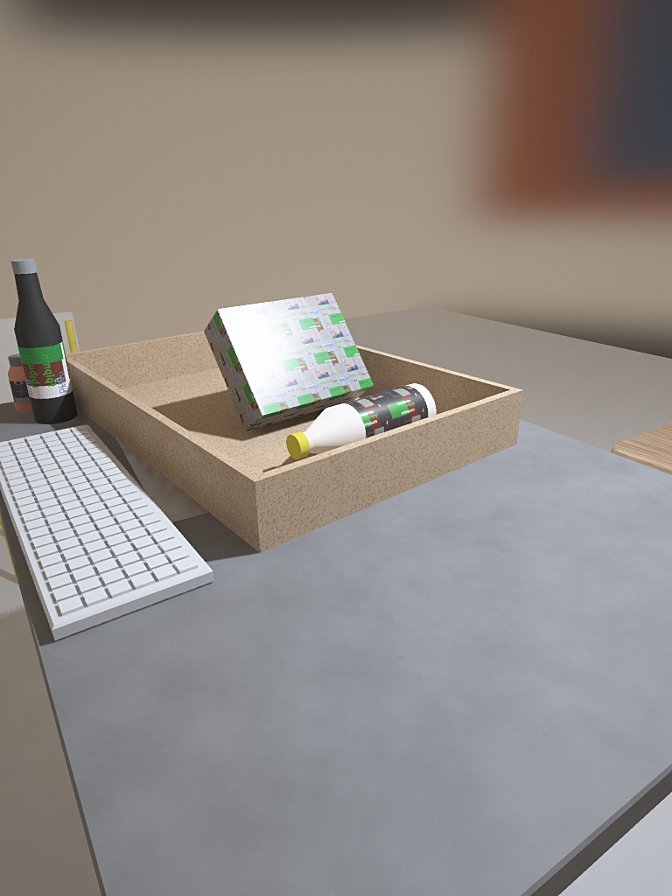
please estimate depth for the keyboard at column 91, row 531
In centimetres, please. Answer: 57.3
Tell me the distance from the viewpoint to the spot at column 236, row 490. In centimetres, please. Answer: 56.7
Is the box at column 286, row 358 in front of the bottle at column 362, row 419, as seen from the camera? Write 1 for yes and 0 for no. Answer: 0
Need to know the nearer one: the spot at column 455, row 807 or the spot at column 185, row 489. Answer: spot at column 455, row 807
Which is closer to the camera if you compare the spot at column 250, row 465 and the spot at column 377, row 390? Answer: spot at column 250, row 465
